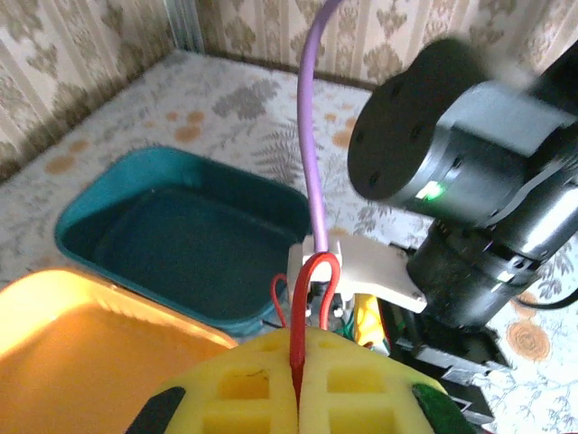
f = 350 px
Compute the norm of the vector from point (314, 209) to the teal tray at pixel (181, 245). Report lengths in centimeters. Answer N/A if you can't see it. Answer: The straight-line distance between point (314, 209) and the teal tray at pixel (181, 245) is 27.2 cm.
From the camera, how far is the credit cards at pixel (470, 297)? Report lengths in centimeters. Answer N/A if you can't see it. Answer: N/A
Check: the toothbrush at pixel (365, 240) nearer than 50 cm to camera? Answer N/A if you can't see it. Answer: N/A
